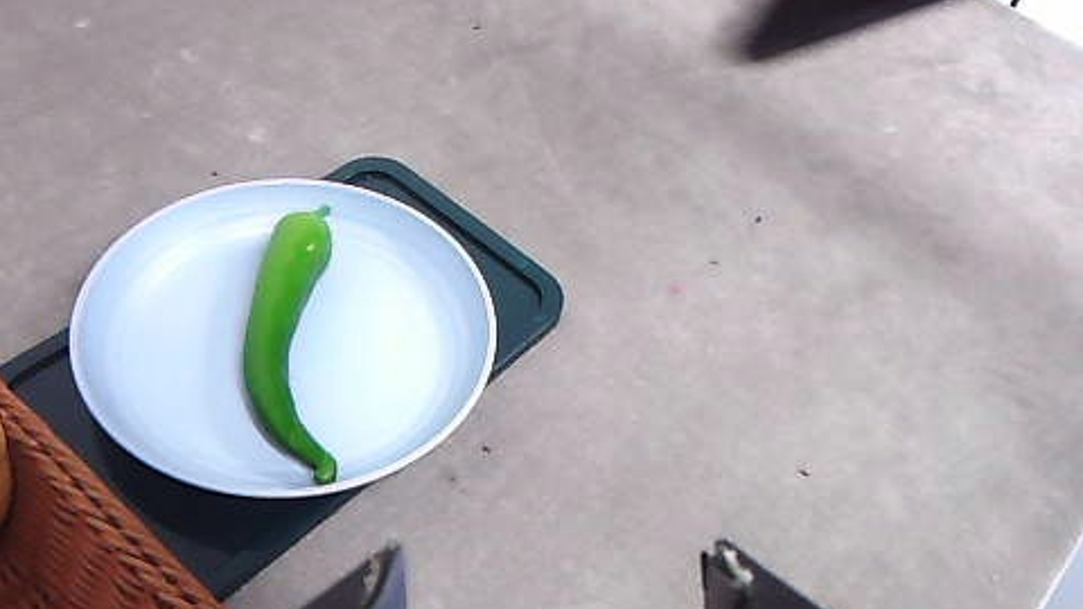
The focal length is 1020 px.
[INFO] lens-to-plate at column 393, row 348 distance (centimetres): 54
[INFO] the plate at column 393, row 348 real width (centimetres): 20
